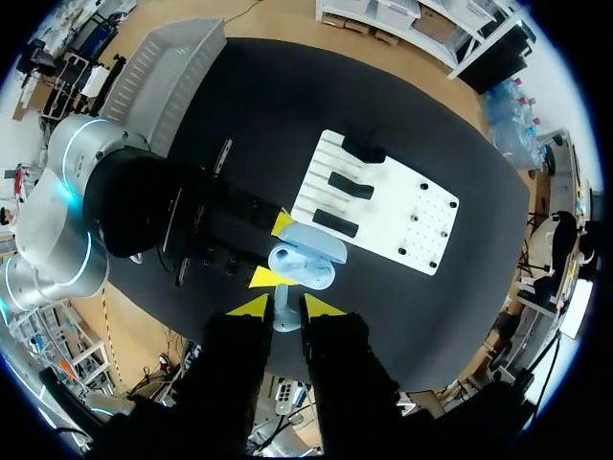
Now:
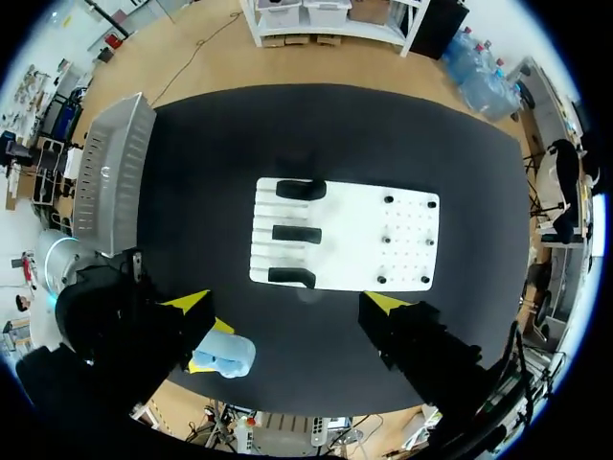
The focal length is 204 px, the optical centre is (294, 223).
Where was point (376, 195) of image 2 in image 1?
[415, 179]
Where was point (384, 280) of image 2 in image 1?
[404, 252]
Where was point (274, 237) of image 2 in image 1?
[330, 182]
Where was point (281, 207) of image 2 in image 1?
[338, 160]
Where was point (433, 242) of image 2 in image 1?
[446, 236]
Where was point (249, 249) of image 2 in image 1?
[298, 187]
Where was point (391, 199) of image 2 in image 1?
[425, 187]
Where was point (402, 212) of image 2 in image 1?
[431, 201]
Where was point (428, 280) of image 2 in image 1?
[435, 266]
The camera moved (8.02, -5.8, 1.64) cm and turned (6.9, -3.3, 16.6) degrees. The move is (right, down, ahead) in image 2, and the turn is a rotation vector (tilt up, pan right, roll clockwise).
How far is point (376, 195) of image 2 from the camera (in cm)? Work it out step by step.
Match in image 1: (415, 179)
Lens distortion: too large to triangulate
Depth by eye ≈ 28.1 cm
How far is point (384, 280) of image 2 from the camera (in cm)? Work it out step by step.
Match in image 1: (404, 252)
Lens distortion: too large to triangulate
Depth by eye ≈ 27.0 cm
